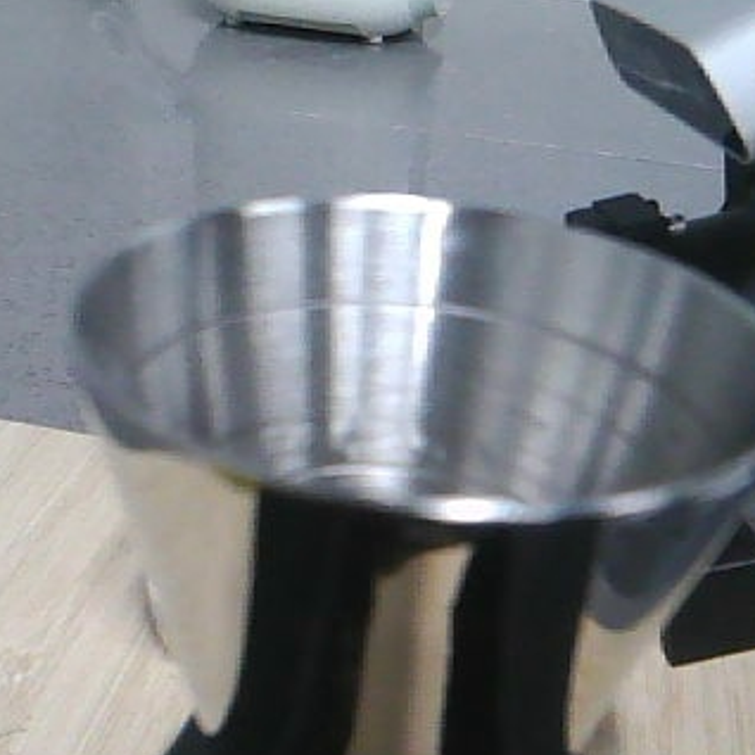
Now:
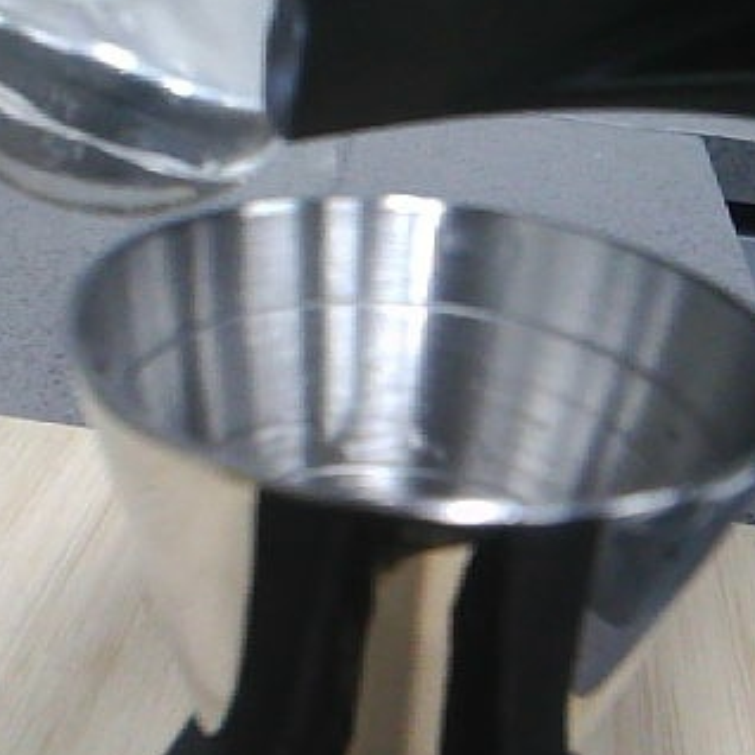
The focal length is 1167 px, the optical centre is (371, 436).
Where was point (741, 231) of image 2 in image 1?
out of view
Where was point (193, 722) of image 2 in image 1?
on the gripper
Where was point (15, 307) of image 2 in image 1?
hidden
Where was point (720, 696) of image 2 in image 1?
out of view
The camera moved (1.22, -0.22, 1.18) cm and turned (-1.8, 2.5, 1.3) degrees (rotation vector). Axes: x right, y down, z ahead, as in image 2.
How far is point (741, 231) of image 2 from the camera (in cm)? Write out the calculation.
Match in image 1: out of view, so can't triangulate
Estimated depth ≈ 76.5 cm
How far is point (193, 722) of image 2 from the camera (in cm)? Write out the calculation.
Match in image 1: it moves with the camera, so can't triangulate
Estimated depth ≈ 10.3 cm
